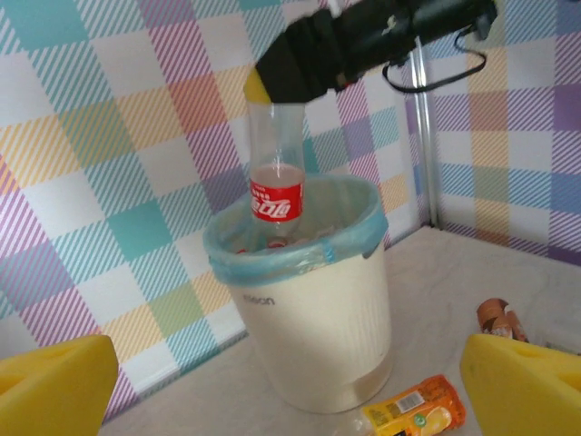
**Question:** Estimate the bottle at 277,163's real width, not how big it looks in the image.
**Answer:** 2 inches.

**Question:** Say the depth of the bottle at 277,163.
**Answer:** 13 inches.

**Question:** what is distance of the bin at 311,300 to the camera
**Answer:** 17 inches.

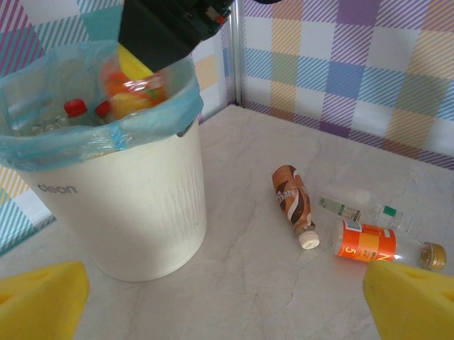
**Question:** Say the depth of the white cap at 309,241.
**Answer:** 18 inches.

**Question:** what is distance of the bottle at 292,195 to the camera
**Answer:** 20 inches.

